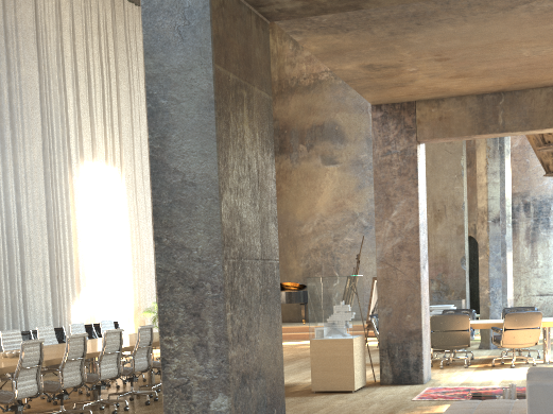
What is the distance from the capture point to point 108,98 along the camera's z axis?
22.9 metres

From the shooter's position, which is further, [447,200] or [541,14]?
[447,200]

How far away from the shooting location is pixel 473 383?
41.3 ft

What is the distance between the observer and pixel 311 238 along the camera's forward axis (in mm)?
27294

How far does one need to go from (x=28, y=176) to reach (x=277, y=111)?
10.6 m

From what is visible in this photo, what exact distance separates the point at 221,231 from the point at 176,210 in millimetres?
310

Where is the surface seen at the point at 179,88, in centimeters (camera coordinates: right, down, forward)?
(-57, -68, 569)

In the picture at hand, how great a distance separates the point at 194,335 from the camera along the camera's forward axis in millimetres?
5563

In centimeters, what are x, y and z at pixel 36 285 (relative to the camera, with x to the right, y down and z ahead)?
(-490, 158, 1907)

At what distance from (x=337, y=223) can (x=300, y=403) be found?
16022mm

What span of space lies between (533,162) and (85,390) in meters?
16.2

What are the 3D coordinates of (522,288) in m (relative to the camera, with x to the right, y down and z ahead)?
(6.69, 2.20, 25.40)

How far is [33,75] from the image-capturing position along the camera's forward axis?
1978 centimetres

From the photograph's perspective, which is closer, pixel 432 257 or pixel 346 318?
pixel 432 257

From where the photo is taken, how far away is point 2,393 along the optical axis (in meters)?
9.54

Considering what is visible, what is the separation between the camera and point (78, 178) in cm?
2113

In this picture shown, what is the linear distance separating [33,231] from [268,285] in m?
13.7

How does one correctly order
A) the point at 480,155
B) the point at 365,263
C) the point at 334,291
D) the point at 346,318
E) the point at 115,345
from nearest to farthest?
the point at 115,345, the point at 480,155, the point at 346,318, the point at 365,263, the point at 334,291

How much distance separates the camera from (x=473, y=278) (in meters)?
26.6

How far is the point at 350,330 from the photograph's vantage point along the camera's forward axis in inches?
1767

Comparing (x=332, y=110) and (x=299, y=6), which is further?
(x=332, y=110)

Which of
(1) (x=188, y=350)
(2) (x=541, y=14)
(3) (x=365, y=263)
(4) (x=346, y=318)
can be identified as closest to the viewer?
(1) (x=188, y=350)

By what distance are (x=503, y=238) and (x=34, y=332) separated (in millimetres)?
10069
